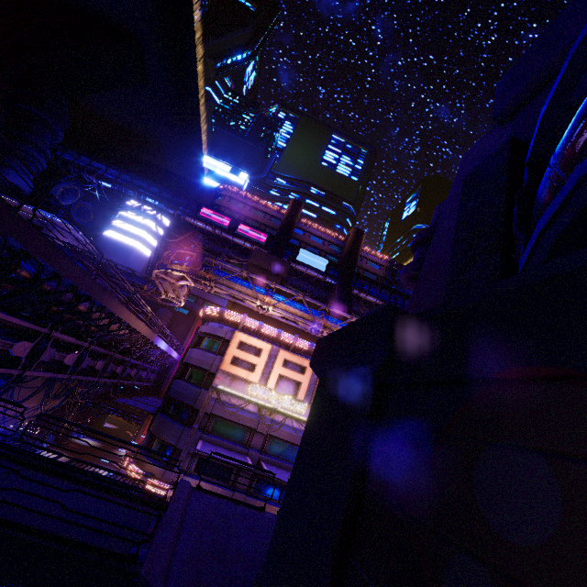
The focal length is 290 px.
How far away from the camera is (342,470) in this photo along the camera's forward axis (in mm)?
4566

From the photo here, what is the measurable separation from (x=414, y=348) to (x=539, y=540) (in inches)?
89.4

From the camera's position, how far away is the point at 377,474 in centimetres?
397

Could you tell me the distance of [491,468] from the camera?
8.28 ft

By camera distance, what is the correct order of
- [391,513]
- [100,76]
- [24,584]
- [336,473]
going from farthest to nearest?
[100,76] > [24,584] > [336,473] > [391,513]

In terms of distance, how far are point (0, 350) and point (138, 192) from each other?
50.8 metres

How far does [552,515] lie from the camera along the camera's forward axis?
78.5 inches

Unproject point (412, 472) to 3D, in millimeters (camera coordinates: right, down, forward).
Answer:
(1366, 2062, 3375)

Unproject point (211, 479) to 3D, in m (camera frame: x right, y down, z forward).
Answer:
(-6.44, 14.56, 23.02)

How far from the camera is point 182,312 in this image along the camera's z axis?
56.9 metres

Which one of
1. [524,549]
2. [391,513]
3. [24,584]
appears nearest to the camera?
[524,549]

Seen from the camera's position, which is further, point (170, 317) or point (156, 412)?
point (170, 317)

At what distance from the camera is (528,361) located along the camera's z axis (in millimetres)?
2426

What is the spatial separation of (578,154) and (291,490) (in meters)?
7.22

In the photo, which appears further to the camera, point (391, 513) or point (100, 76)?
point (100, 76)

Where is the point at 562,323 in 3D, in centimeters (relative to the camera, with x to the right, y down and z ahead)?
(210, 23, 229)

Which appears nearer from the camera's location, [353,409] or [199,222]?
[353,409]

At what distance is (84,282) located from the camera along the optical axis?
13.2 metres

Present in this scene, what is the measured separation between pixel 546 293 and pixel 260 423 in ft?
81.9

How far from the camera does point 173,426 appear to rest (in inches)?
917

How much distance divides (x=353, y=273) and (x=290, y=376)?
39886 millimetres

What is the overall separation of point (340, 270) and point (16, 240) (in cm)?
5464

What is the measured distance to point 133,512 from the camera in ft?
28.1
